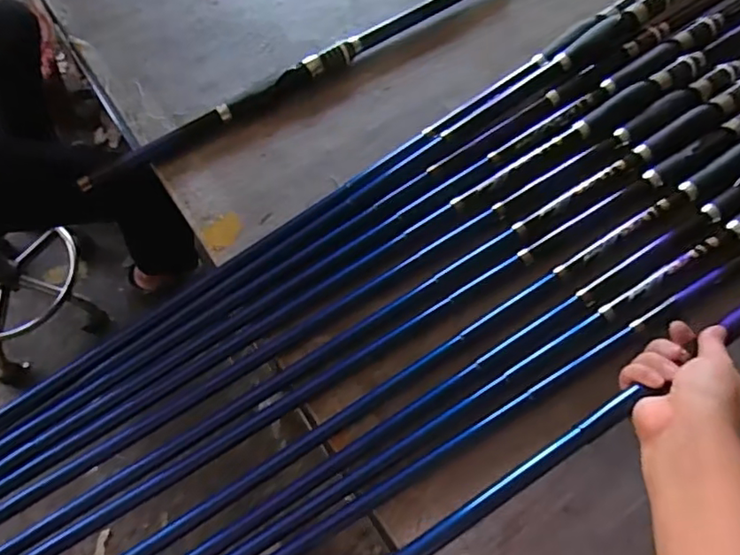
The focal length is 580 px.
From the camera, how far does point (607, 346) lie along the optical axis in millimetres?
540

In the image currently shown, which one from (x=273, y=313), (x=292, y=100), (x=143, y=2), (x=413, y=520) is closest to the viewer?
(x=413, y=520)

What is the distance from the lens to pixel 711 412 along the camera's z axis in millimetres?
393

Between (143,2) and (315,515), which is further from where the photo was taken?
(143,2)

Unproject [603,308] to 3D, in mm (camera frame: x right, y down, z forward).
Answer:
(212, 29, 550)

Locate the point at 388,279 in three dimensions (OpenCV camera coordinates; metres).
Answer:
(0.017, 0.002, 0.575)

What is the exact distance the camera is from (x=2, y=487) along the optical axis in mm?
473

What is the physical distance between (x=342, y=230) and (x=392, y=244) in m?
0.053

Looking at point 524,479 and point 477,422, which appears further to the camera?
point 477,422

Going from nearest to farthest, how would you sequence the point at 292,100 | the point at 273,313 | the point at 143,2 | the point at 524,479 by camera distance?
the point at 524,479, the point at 273,313, the point at 292,100, the point at 143,2

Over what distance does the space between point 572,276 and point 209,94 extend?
0.446 m

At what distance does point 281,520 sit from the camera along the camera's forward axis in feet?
1.583

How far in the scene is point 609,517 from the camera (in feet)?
1.595

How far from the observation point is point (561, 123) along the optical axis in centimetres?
64.1

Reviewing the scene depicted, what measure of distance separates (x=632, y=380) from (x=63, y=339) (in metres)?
1.263

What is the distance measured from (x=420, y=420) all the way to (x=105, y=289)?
112.7 centimetres

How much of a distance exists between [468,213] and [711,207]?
23.8 cm

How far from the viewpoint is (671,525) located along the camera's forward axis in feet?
1.228

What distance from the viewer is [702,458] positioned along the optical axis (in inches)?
14.89

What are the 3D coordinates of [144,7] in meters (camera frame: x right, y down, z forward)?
(-0.283, -0.338, 0.716)

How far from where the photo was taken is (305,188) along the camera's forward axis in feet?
2.012

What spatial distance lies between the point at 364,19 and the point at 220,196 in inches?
12.22
